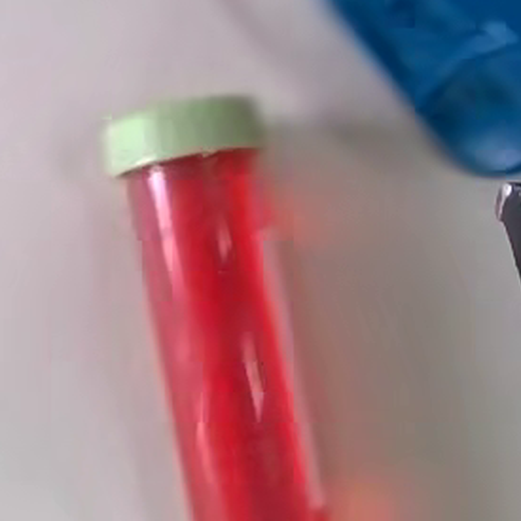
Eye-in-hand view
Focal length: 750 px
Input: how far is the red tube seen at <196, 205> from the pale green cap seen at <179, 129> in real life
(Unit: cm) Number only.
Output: 1.7
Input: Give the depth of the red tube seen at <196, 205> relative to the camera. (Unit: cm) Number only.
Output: 16.1
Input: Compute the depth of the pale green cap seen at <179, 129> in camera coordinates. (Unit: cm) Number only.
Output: 16.0
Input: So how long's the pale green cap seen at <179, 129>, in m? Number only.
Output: 0.035
